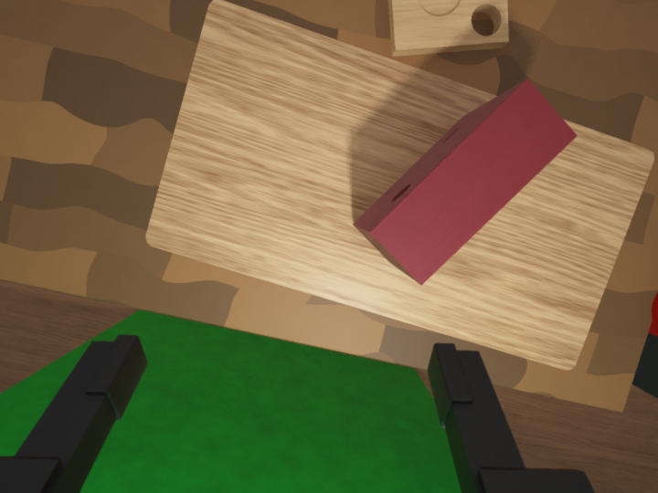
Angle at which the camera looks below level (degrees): 84
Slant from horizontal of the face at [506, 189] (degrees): 0
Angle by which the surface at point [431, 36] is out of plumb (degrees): 90
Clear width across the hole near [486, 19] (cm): 3.4
